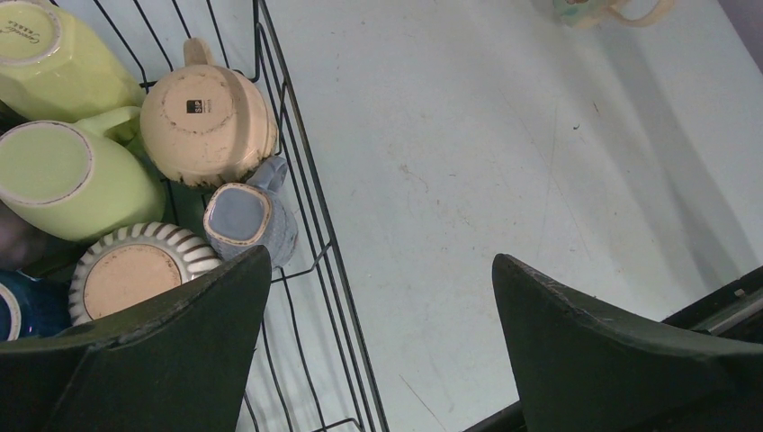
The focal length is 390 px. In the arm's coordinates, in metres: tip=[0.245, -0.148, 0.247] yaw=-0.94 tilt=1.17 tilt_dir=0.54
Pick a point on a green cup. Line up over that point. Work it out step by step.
Green cup: at (77, 186)
Where the gripper would land: (332, 302)
Offset right in the image ≈ -0.171 m
Offset up in the image ≈ 0.061 m
Image right, in the arm's axes = (cos(yaw), sin(yaw)) = (cos(-0.94), sin(-0.94)) = (0.590, -0.808)
Image up, in the arm's axes = (-sin(yaw), cos(yaw)) = (0.808, 0.590)
Move = offset right × image right + offset up × image up = -0.171 × (0.590, -0.808) + 0.061 × (0.808, 0.590) = (-0.052, 0.174) m
Target = tip + move = (0.245, -0.148) + (-0.052, 0.174) = (0.193, 0.026) m
Distance to move = √((-0.052)² + 0.174²) = 0.182 m
Lined up to begin with (within 0.02 m)? 0.182 ≥ 0.02, so no
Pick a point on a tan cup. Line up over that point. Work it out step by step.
Tan cup: at (208, 121)
Where the gripper would land: (332, 302)
Offset right in the image ≈ -0.103 m
Offset up in the image ≈ 0.119 m
Image right, in the arm's axes = (cos(yaw), sin(yaw)) = (cos(-0.94), sin(-0.94)) = (0.590, -0.808)
Image up, in the arm's axes = (-sin(yaw), cos(yaw)) = (0.808, 0.590)
Move = offset right × image right + offset up × image up = -0.103 × (0.590, -0.808) + 0.119 × (0.808, 0.590) = (0.035, 0.153) m
Target = tip + move = (0.245, -0.148) + (0.035, 0.153) = (0.280, 0.005) m
Distance to move = √(0.035² + 0.153²) = 0.157 m
Lined up to begin with (within 0.02 m)? 0.157 ≥ 0.02, so no
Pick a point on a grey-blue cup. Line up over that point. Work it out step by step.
Grey-blue cup: at (247, 218)
Where the gripper would land: (332, 302)
Offset right in the image ≈ -0.069 m
Offset up in the image ≈ 0.049 m
Image right, in the arm's axes = (cos(yaw), sin(yaw)) = (cos(-0.94), sin(-0.94)) = (0.590, -0.808)
Image up, in the arm's axes = (-sin(yaw), cos(yaw)) = (0.808, 0.590)
Move = offset right × image right + offset up × image up = -0.069 × (0.590, -0.808) + 0.049 × (0.808, 0.590) = (-0.001, 0.085) m
Target = tip + move = (0.245, -0.148) + (-0.001, 0.085) = (0.244, -0.063) m
Distance to move = √((-0.001)² + 0.085²) = 0.085 m
Lined up to begin with (within 0.02 m)? 0.085 ≥ 0.02, so no
